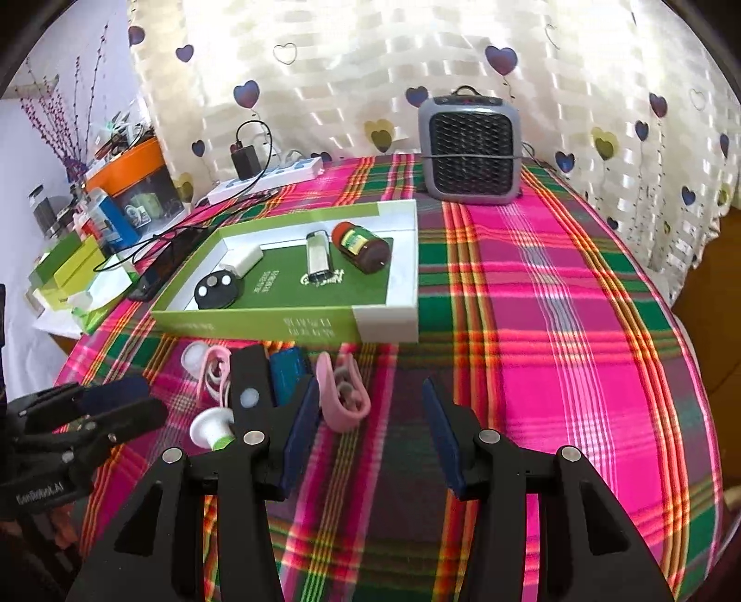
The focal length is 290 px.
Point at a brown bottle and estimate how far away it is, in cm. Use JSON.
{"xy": [364, 246], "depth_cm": 22.2}
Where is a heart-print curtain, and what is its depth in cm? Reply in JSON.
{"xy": [371, 70], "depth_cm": 38.6}
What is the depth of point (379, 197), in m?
0.354
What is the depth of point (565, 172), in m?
0.418
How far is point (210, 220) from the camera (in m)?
0.443
